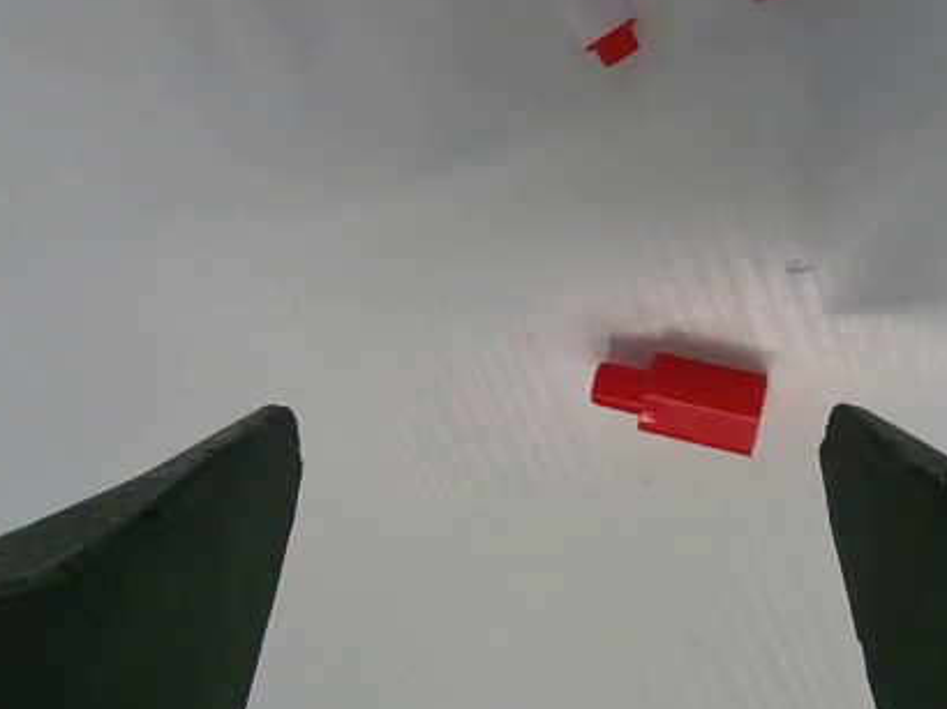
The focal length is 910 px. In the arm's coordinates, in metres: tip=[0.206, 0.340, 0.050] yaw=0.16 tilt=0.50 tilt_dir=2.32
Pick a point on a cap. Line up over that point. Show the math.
Cap: pixel (684, 402)
Spot straight below the gripper: (614, 312)
Error right in the picture ~ 0.017 m
Error up in the picture ~ -0.012 m
Picture right, in the arm's axes = (cos(yaw), sin(yaw)) = (cos(0.16), sin(0.16)) = (0.987, 0.159)
Picture up, in the arm's axes = (-sin(yaw), cos(yaw)) = (-0.159, 0.987)
Move = error right * picture right + error up * picture up = 0.017 * (0.987, 0.159) + (-0.012) * (-0.159, 0.987) = (0.019, -0.009) m
Goal = tip + move = (0.206, 0.340) + (0.019, -0.009) = (0.225, 0.331) m
Distance to move = sqrt(0.019**2 + (-0.009)**2) = 0.021 m
Lined up to begin with (within 0.02 m)? 0.021 >= 0.02, so no
